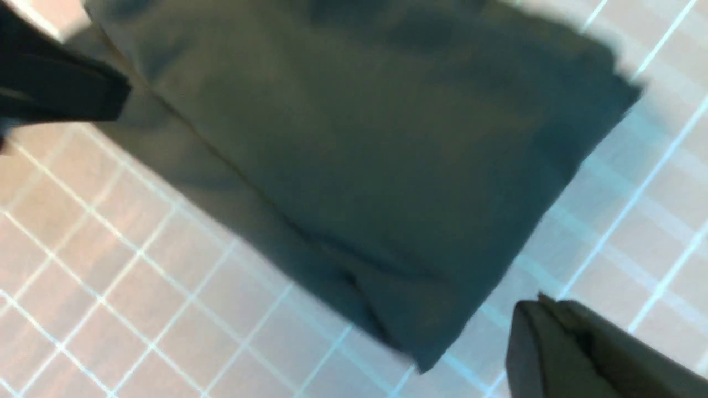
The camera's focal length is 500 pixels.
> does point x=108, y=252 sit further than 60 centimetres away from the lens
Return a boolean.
false
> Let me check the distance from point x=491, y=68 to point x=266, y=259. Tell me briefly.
Estimated: 19.9 centimetres.
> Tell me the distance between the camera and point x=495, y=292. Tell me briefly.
Looks like 34.3 centimetres.
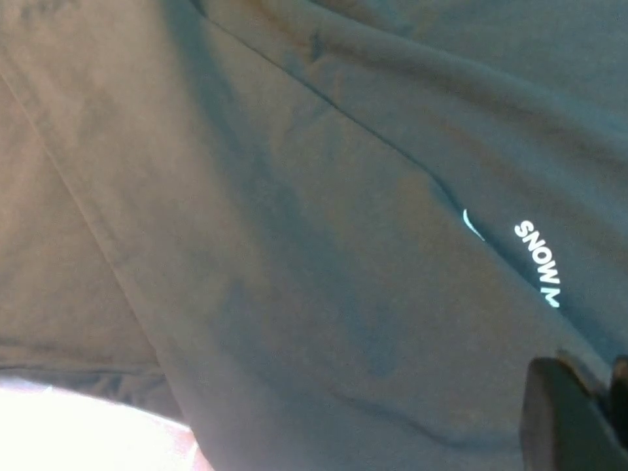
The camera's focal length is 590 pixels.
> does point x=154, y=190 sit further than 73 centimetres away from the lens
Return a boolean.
false
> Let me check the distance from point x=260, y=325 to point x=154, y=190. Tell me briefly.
Estimated: 11.2 centimetres.
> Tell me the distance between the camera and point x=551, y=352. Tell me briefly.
Looks like 28.1 centimetres.
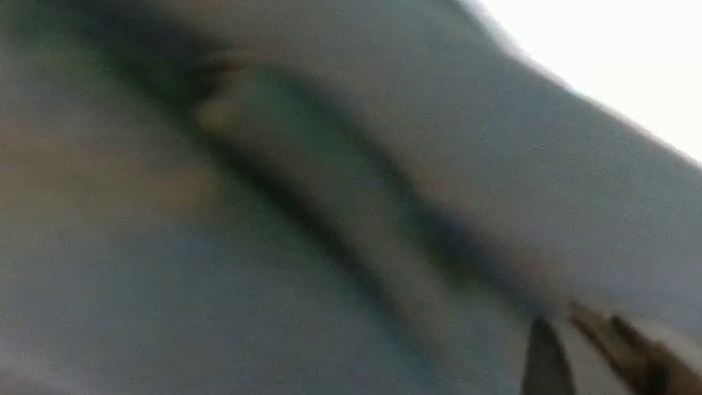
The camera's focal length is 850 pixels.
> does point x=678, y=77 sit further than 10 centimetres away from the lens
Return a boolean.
true
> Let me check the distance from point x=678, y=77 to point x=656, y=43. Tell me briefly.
Estimated: 0.8 centimetres.
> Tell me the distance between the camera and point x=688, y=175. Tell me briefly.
Looks like 18.4 centimetres.
